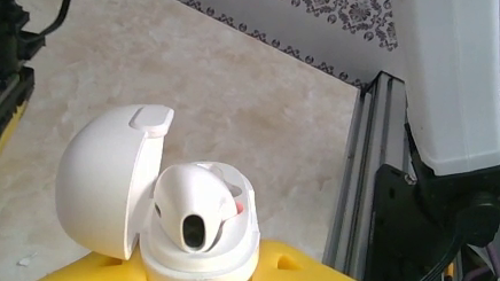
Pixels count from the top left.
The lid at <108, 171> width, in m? Just about 0.016 m.
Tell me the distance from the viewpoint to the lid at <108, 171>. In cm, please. The lid at <108, 171> sits about 7.1 cm away.
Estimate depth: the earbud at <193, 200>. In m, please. The camera is 0.073 m from the earbud at <193, 200>.
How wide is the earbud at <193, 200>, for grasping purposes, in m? Something like 0.013 m.
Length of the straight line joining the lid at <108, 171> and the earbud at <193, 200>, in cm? It comes to 1.4 cm.
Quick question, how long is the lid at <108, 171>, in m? close to 0.026 m
